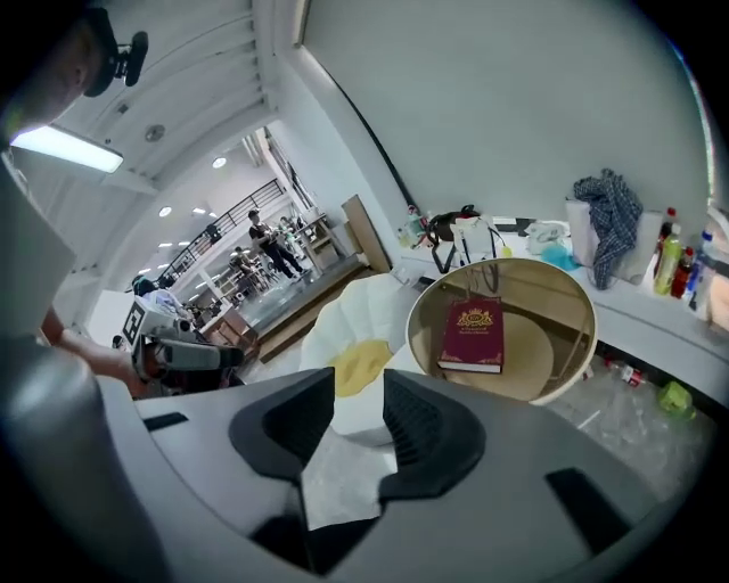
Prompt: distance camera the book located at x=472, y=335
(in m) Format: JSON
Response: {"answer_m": 0.39}

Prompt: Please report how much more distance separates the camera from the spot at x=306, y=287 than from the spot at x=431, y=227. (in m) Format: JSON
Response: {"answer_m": 1.55}

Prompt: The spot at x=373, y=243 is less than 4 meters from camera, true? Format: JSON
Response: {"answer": true}

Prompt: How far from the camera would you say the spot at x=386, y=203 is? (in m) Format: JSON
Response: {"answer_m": 1.37}

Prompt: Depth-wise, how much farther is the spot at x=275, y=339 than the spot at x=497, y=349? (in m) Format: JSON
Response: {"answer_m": 1.71}

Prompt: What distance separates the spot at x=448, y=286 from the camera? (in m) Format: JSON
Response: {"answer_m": 0.73}

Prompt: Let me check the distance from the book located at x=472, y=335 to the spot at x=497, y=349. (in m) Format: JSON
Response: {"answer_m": 0.07}

